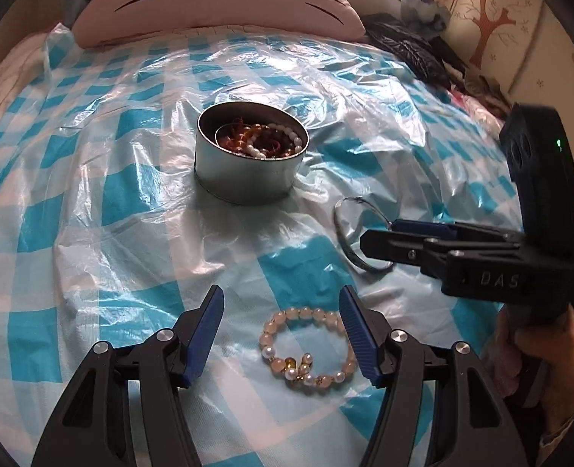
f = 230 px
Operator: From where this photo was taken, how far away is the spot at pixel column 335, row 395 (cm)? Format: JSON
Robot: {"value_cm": 10.7}
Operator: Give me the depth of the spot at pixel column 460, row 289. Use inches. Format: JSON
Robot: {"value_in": 3.2}
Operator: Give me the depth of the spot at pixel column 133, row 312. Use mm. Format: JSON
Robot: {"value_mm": 108}
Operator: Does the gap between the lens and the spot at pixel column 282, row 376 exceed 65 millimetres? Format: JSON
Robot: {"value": true}
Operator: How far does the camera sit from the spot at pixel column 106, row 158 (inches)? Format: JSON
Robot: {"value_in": 6.4}
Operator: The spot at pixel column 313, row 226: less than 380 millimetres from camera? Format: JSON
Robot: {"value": true}
